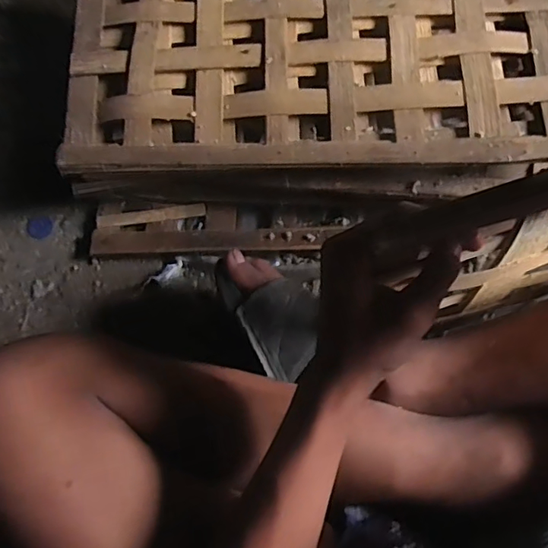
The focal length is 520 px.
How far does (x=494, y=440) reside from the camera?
1.358 feet

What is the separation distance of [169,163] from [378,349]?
33.3 cm

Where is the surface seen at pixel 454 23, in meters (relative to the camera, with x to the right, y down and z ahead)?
(0.201, -0.278, 0.554)

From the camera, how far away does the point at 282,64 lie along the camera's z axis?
0.563m

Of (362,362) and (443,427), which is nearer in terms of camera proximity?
(362,362)

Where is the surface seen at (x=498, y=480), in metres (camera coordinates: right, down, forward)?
(0.180, 0.165, 0.401)

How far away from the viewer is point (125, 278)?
619mm

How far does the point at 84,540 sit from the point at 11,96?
594 millimetres

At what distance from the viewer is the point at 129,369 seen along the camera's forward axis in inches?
16.47

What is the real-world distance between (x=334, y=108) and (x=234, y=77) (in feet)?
0.397

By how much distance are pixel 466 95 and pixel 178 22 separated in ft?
1.092

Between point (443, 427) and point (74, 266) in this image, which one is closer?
point (443, 427)

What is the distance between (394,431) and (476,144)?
11.65 inches

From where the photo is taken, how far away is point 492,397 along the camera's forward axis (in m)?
0.431

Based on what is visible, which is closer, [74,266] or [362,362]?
[362,362]

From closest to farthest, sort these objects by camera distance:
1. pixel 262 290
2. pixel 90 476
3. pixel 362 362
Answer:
pixel 362 362
pixel 90 476
pixel 262 290

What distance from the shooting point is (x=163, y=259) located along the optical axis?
0.621 m

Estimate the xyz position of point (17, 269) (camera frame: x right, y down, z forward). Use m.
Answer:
(-0.297, -0.006, 0.630)

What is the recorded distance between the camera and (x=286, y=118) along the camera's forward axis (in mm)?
549

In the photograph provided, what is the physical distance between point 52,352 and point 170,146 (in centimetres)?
25.1

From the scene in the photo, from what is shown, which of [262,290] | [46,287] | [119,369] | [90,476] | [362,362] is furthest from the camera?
[46,287]

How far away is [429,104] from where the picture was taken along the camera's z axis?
0.534 m

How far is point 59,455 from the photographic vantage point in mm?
358
